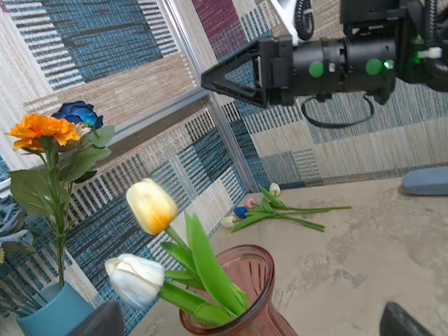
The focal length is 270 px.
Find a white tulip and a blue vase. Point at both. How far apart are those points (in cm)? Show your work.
White tulip: pixel (136, 275), depth ≈ 20.2 cm
Blue vase: pixel (53, 322), depth ≈ 38.9 cm
Offset across the image ≈ 23.9 cm
Depth offset = 38.9 - 20.2 = 18.7 cm
Straight-line distance = √(offset across the image² + depth offset²) = √(23.9² + 18.7²) = 30.3 cm
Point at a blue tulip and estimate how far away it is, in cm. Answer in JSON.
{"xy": [77, 113], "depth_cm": 47.9}
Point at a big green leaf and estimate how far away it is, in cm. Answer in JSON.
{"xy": [29, 186], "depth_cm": 39.6}
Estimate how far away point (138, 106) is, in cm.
74.0
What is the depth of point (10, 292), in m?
0.501
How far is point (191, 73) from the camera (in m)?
0.898
